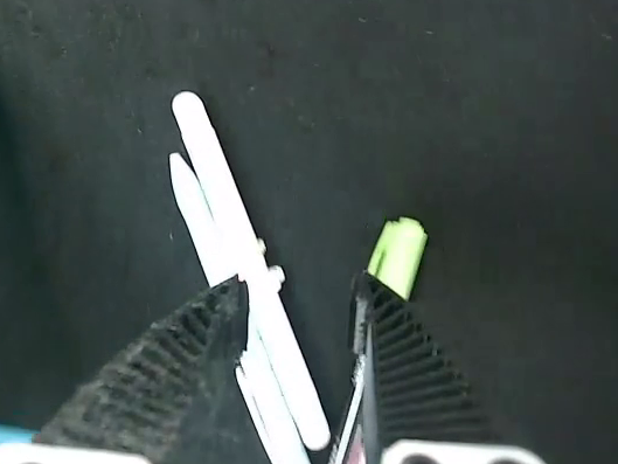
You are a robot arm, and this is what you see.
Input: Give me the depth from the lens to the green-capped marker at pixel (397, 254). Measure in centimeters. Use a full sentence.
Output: Seen from the camera, the green-capped marker at pixel (397, 254) lies at a depth of 19.7 cm.
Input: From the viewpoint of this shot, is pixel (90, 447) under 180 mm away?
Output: yes
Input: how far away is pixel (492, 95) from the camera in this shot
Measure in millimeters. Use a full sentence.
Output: Pixel (492, 95) sits 207 mm from the camera.
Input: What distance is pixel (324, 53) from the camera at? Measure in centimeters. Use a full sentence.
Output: Pixel (324, 53) lies at roughly 20.4 cm from the camera.
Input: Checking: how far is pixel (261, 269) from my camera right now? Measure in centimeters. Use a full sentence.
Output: From the viewpoint of this photo, pixel (261, 269) is 19.9 cm away.
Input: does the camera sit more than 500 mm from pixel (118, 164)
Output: no
